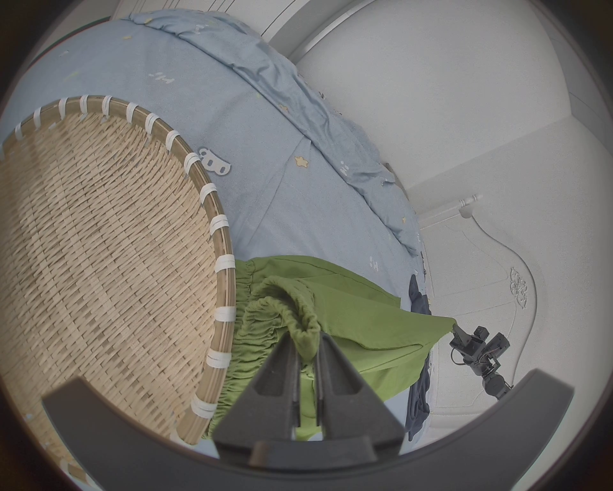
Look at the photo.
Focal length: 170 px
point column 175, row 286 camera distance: 0.112 m
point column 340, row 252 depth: 0.323 m
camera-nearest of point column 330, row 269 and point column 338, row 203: Point column 330, row 269
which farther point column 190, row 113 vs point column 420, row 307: Point column 420, row 307
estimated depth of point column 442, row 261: 0.900 m
